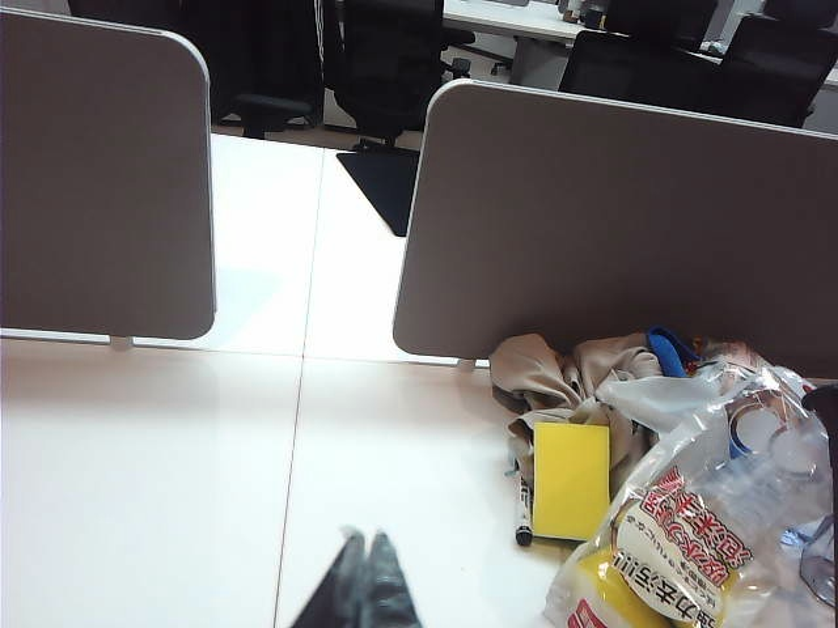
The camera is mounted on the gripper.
- To drag the crinkly plastic bag at (685, 552) away from the centre of the photo, which way should it be pulled, left or right?
a) left
b) right
- b) right
- Which half of the photo could you skip when looking for the crinkly plastic bag at (685, 552), right or left?
a) right
b) left
- b) left
